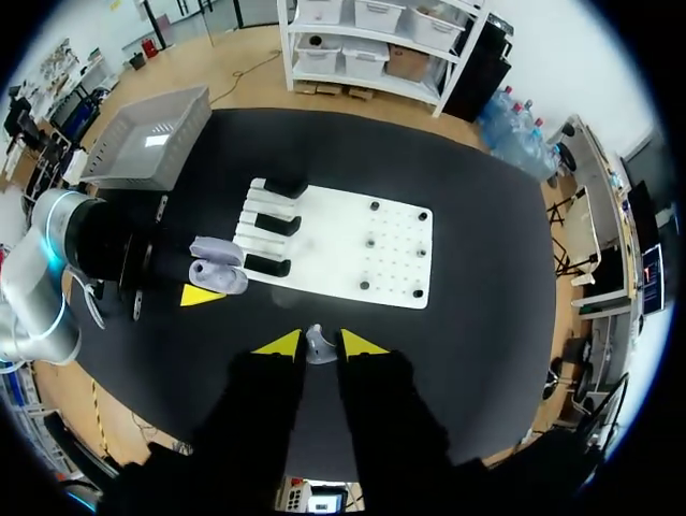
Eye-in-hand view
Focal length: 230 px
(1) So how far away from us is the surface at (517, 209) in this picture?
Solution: 0.38 metres
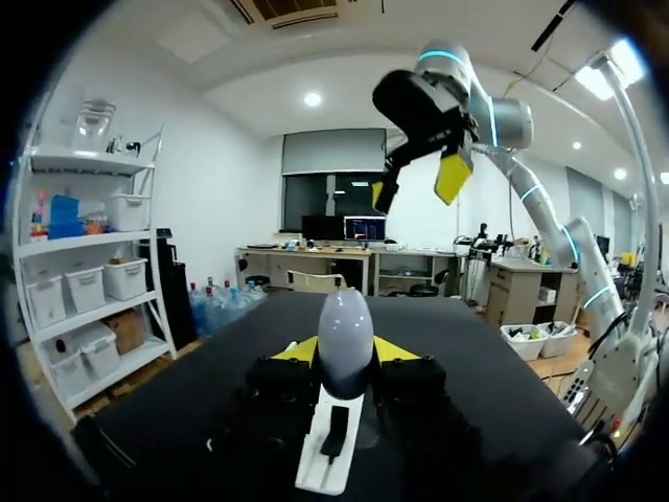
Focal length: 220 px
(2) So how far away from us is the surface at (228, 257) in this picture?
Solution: 2.39 metres
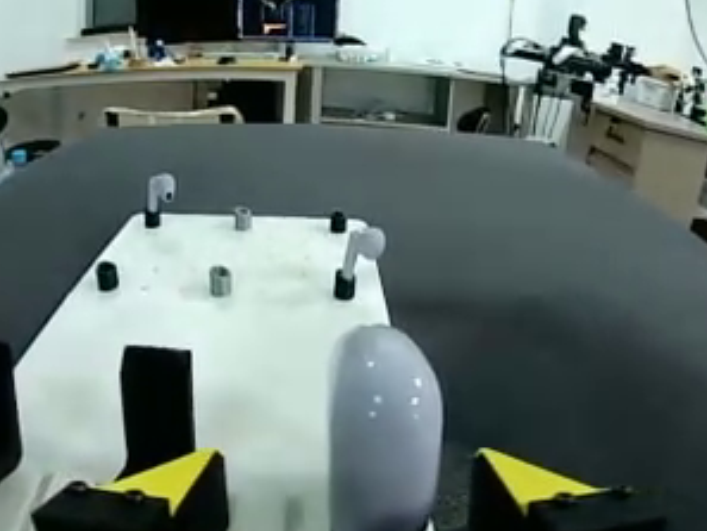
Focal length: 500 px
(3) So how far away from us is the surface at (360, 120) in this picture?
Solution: 2.45 metres
